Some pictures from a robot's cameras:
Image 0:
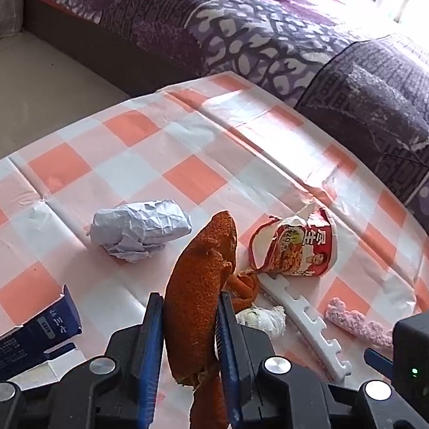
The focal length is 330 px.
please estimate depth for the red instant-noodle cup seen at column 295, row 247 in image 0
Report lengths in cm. Around 30.9 centimetres.
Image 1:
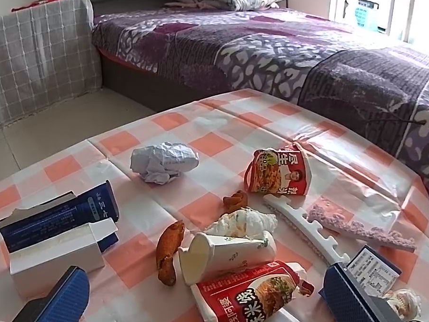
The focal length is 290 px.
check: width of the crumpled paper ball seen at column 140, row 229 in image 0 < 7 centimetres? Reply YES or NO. YES.
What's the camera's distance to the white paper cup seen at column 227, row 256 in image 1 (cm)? Around 23.9 centimetres.
